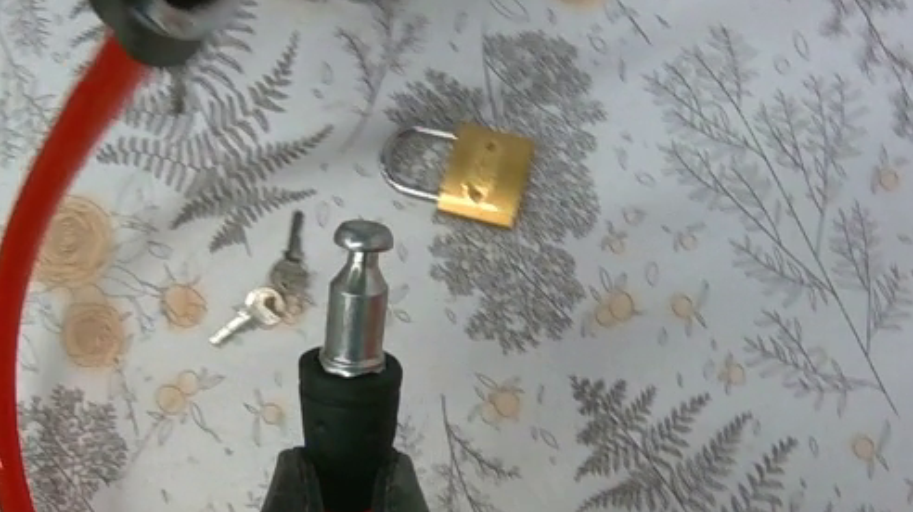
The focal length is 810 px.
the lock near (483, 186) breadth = 36 mm
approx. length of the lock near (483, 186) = 61 mm
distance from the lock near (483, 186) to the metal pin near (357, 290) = 202 mm
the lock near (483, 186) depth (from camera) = 314 mm
